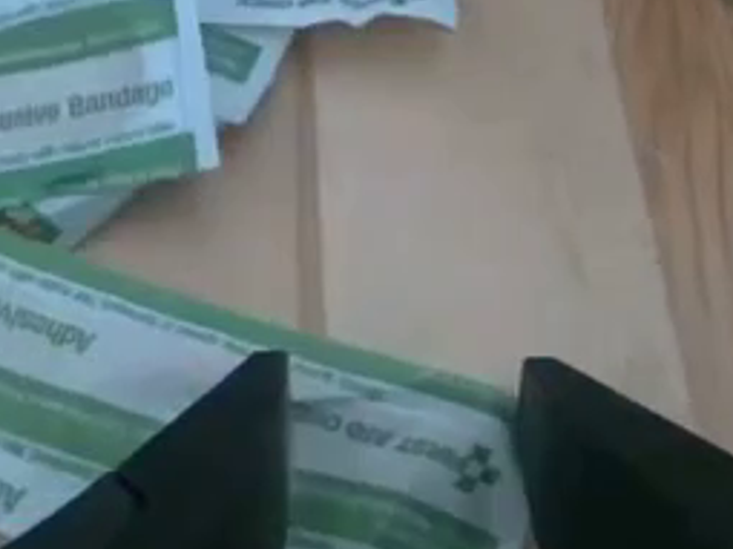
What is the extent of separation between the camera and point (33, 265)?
0.365 ft

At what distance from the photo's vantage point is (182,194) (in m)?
0.12

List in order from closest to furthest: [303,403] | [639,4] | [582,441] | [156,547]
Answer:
[156,547]
[582,441]
[303,403]
[639,4]

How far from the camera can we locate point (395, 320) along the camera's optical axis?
11.6cm

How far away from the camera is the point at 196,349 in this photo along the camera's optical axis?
0.368ft

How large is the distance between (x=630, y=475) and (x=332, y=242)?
53 millimetres

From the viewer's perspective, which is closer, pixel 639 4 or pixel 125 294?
pixel 125 294

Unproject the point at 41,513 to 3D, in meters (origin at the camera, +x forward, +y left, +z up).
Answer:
(0.102, 0.036, -0.026)

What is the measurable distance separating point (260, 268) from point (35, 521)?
3.9 centimetres

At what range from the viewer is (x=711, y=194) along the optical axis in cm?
12.7

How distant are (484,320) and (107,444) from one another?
0.05 metres

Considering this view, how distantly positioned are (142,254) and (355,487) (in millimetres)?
39

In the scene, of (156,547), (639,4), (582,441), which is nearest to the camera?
(156,547)

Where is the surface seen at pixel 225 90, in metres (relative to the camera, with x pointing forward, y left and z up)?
(0.122, 0.019, 0.024)

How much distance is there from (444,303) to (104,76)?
5.3cm

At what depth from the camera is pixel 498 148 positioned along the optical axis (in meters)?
0.13

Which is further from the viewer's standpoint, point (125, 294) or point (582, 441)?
point (125, 294)

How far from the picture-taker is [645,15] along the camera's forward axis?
0.14 metres

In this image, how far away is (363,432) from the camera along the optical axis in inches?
4.33

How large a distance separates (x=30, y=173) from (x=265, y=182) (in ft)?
0.10

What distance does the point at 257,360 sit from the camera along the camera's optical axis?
0.10m

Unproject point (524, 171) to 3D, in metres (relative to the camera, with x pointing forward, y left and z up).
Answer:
(0.126, -0.021, 0.014)
